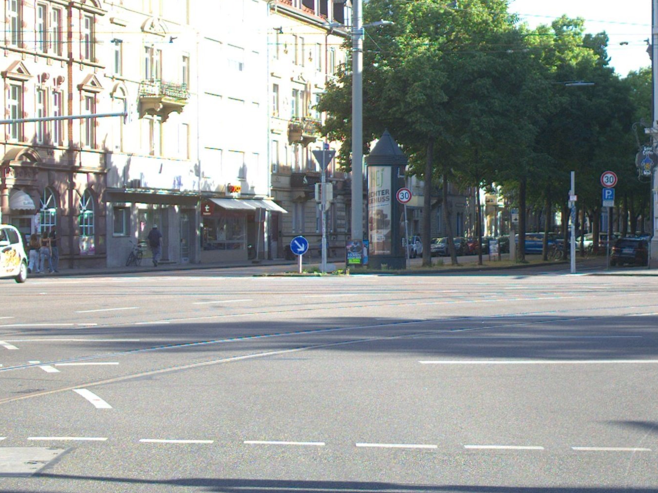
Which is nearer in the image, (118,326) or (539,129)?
(118,326)

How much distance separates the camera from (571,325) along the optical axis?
22567 mm

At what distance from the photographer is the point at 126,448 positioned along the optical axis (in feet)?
34.6

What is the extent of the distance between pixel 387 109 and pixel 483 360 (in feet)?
170

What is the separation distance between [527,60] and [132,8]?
774 inches

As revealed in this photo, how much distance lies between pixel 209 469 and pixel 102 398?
3.93m

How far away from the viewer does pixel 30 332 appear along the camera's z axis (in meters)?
21.4

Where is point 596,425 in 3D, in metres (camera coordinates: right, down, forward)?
(1.95, 1.30, 12.21)

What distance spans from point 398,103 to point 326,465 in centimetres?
5856

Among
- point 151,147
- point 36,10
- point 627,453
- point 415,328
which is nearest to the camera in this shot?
point 627,453

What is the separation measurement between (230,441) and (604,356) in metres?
7.80

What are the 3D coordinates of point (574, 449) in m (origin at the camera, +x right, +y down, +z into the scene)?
(1.63, 1.33, 11.13)

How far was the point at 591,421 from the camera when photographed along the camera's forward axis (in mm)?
12359

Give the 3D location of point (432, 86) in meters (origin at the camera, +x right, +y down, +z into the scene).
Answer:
(4.06, -6.24, 65.94)

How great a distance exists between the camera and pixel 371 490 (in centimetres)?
913

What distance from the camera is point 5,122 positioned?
5823 centimetres

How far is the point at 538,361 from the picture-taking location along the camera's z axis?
17.3 m

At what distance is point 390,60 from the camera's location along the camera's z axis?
70769 millimetres

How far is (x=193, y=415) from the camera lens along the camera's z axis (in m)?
12.4

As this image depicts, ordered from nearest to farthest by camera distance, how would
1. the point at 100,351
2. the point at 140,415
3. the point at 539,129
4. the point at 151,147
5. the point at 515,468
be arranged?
the point at 515,468 → the point at 140,415 → the point at 100,351 → the point at 539,129 → the point at 151,147

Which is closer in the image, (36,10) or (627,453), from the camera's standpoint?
(627,453)

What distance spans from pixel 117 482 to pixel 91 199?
65.3 m
